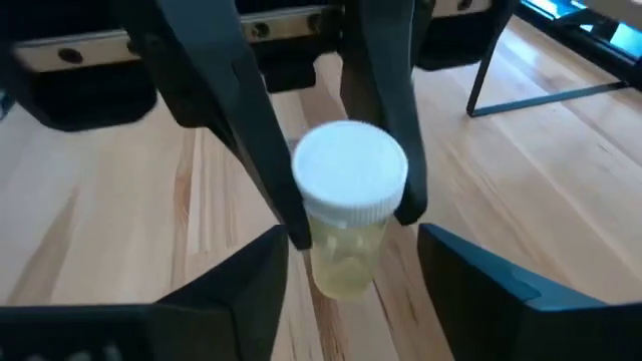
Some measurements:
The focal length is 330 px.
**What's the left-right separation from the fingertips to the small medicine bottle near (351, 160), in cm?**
0.5 centimeters left

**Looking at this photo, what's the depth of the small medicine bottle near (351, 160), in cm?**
7.8 centimeters

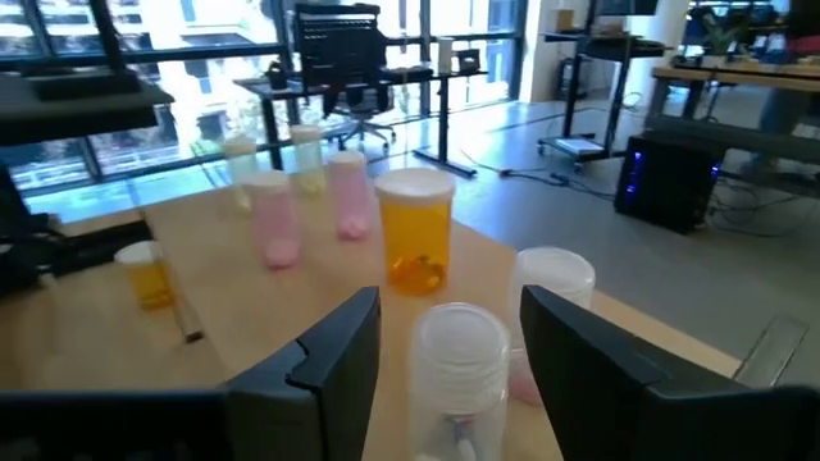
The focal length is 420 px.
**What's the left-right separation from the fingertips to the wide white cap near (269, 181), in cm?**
10.0 centimeters left

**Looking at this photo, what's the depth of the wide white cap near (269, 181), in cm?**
25.0 centimeters

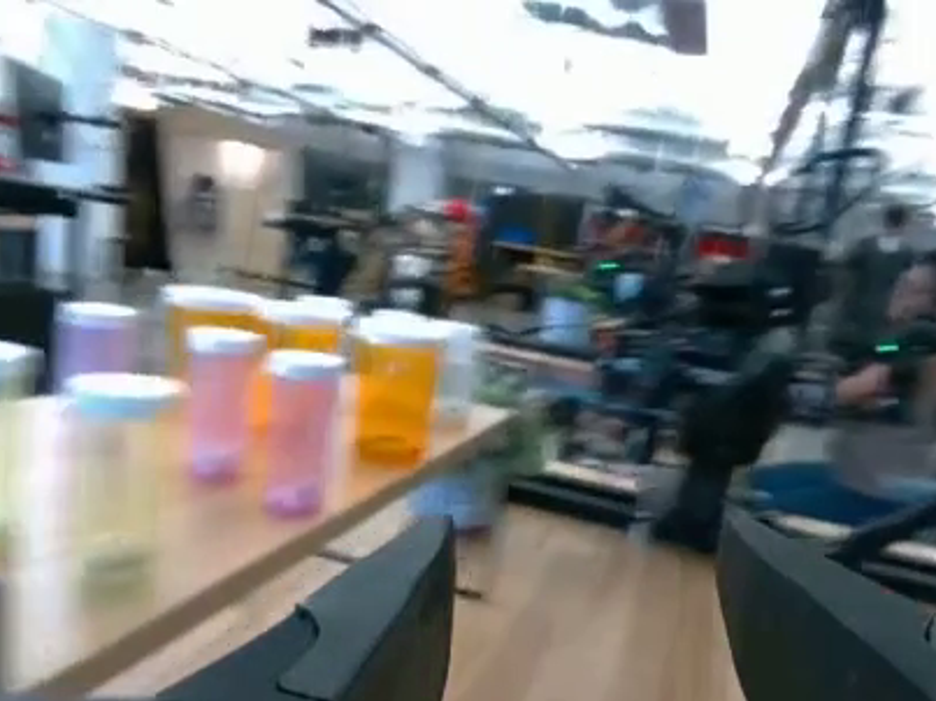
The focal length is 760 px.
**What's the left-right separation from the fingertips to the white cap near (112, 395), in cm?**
12.8 centimeters left

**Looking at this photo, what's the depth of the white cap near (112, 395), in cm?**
20.9 centimeters

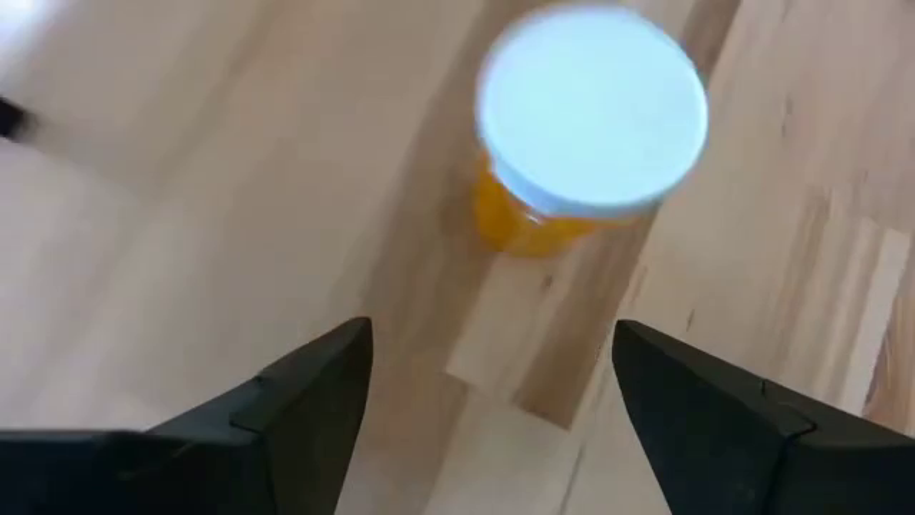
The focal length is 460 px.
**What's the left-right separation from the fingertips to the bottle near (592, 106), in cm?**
1.5 centimeters right

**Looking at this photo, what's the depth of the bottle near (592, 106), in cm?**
8.9 centimeters

